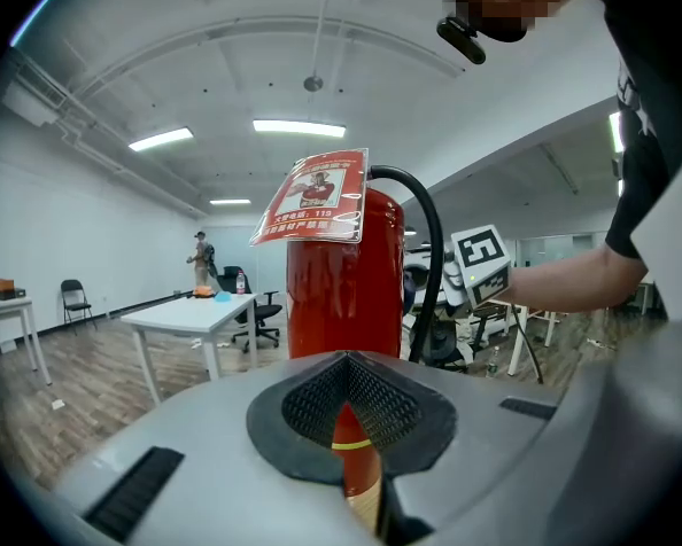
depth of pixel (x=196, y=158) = 3150 millimetres
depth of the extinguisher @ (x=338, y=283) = 143 millimetres
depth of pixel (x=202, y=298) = 1228 millimetres
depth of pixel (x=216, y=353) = 738 millimetres
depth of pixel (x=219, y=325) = 782 millimetres
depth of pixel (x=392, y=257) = 151 millimetres
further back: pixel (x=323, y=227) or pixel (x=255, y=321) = pixel (x=255, y=321)
